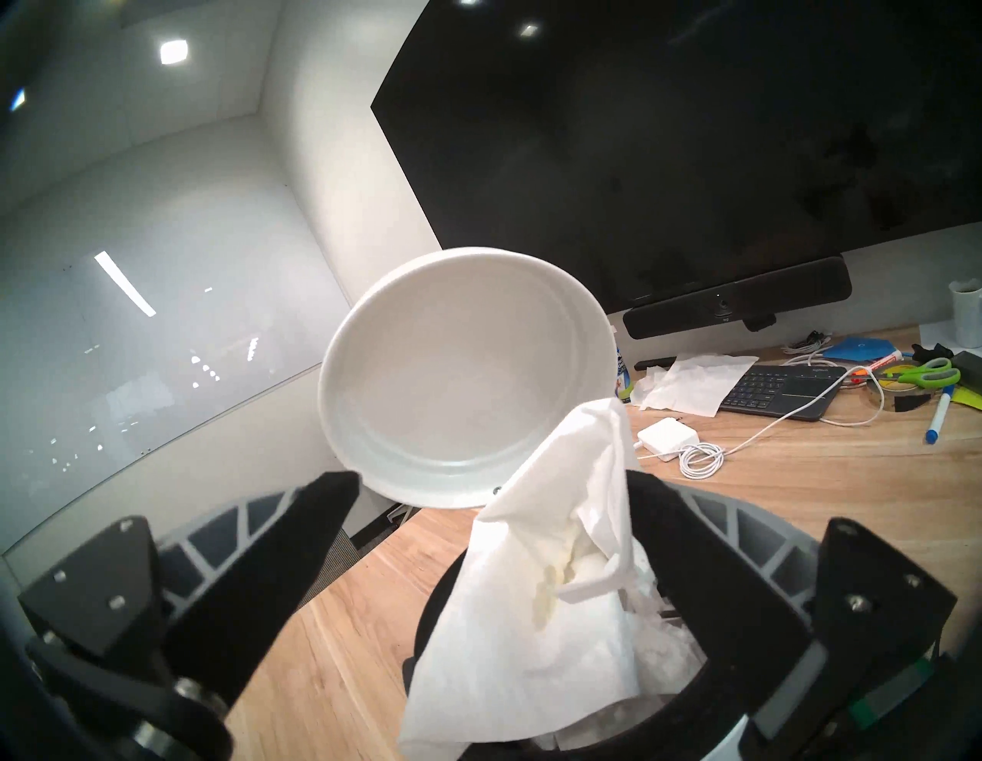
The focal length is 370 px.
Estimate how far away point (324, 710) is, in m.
0.410
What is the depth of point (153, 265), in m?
1.851
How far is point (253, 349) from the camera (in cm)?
214.0
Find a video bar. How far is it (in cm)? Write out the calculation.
Position in the image: (735, 313)
Edge pixels: (732, 282), (741, 320)
Span in the image = sqrt((741 - 732)**2 + (320 - 282)**2) = 39 px
True span ~ 7.5 cm
Distance from the camera = focal length * true span / span in the image = 370 * 7.5 / 39 = 71.2 cm
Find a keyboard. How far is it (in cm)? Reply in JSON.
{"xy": [782, 392], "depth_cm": 58.6}
